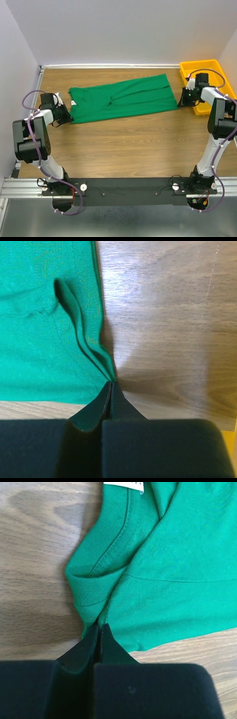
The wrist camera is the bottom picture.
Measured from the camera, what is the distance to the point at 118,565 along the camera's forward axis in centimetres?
14.5

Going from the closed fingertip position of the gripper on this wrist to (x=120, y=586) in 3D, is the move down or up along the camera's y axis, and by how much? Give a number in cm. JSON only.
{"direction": "up", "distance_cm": 2.9}

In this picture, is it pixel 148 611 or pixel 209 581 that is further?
pixel 209 581

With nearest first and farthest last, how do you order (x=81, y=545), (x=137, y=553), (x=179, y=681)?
1. (x=179, y=681)
2. (x=81, y=545)
3. (x=137, y=553)

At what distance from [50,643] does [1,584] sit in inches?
2.08

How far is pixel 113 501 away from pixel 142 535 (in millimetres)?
32

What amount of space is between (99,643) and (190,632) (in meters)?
0.136

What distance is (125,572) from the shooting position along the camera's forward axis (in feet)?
0.483

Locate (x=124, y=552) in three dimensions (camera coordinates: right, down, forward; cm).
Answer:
(0.4, -3.6, 14.3)

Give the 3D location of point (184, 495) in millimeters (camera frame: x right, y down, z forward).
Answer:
(49, -79, 147)

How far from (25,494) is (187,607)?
16.7 cm

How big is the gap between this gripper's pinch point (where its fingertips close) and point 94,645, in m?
0.050

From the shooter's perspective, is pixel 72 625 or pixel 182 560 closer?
pixel 72 625

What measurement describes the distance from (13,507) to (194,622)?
19.2cm

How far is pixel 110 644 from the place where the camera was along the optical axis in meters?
0.100

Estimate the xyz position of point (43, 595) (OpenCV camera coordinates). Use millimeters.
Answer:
(-49, -3, 124)

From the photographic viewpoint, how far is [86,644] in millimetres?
99

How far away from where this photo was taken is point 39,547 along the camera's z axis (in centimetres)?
11.4

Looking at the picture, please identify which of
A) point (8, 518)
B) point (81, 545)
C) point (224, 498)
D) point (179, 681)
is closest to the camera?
point (179, 681)

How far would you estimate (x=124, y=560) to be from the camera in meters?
0.146

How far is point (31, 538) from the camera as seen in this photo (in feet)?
0.362

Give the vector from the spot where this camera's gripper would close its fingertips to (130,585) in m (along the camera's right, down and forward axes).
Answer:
(0.023, -0.030, 0.005)

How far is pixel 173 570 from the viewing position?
171 mm

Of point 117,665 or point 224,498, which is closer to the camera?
point 117,665

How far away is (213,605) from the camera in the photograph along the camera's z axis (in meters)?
0.218

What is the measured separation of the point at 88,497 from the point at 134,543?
0.045 meters

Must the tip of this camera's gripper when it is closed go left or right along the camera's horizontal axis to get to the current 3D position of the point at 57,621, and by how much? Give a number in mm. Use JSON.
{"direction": "left", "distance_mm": 30}
